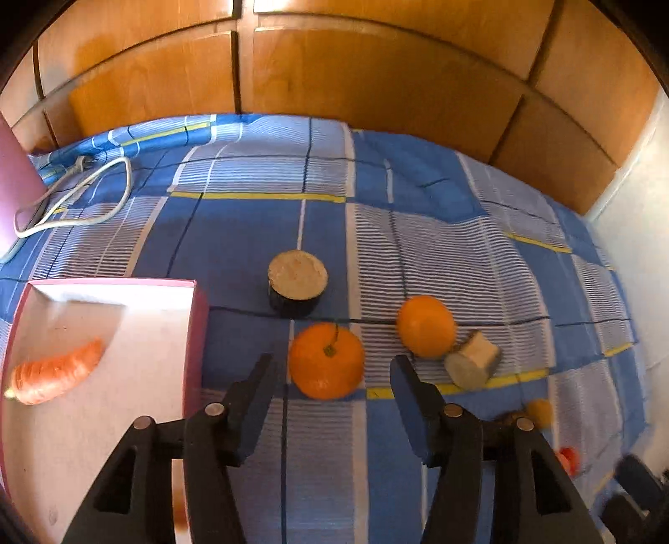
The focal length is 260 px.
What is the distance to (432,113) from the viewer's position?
264mm

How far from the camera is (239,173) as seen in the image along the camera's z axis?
0.209 metres

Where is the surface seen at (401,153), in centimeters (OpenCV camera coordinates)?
(7.8, -15.4, 25.1)

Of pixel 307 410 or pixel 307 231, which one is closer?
pixel 307 410

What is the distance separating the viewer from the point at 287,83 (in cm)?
23.3

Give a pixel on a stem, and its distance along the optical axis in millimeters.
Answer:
(329, 349), 118 millimeters

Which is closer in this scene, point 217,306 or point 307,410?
point 307,410

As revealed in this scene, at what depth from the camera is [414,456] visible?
0.119m

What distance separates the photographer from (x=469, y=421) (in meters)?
0.067

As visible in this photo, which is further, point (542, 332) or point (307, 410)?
point (542, 332)

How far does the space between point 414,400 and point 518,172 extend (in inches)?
17.86

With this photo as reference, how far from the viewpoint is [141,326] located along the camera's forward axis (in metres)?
0.131

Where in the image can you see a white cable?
(89,221)

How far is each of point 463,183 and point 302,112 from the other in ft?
0.710

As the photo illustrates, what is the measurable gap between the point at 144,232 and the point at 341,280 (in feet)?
0.549

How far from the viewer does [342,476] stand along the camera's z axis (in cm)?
11.0

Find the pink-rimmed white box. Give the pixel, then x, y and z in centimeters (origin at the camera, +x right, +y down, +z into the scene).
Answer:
[190, 334], at (-6.9, 2.1, 11.1)

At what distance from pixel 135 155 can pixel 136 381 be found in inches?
12.70

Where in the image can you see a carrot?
(56,372)

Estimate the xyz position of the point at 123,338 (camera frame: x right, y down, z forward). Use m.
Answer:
(-0.135, 0.031, 0.124)

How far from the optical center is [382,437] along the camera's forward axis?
124mm
